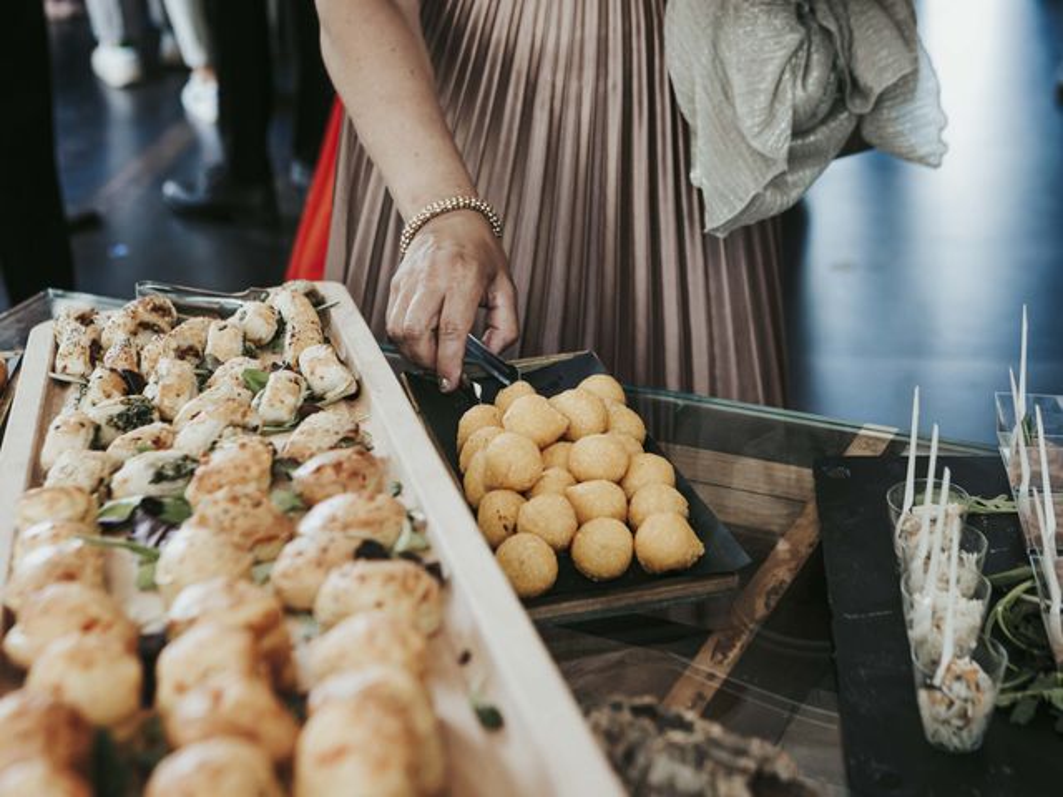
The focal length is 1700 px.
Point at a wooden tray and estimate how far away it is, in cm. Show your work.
Location: (568, 575)
Edge pixels: (409, 372), (698, 598)
Size in the image = √((698 − 409)² + (598 − 372)²) = 367 px
Physical size ≈ 22.1 cm
Depth = focal length × physical size / size in the image = 1700 × 22.1 / 367 = 102.4 cm
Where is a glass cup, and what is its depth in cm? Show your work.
Location: (960, 696)
Edge pixels: (934, 746), (987, 638)
Size in the image = √((987 − 934)² + (746 − 638)²) = 120 px
Physical size ≈ 6.4 cm
Depth = focal length × physical size / size in the image = 1700 × 6.4 / 120 = 90.7 cm
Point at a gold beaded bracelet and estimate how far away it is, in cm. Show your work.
Location: (447, 208)
Edge pixels: (402, 229), (490, 206)
Size in the image = √((490 − 402)² + (229 − 206)²) = 91 px
Physical size ≈ 7.0 cm
Depth = focal length × physical size / size in the image = 1700 × 7.0 / 91 = 130.8 cm
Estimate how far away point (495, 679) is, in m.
0.830
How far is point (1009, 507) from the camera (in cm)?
111.3
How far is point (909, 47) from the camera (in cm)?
140.2
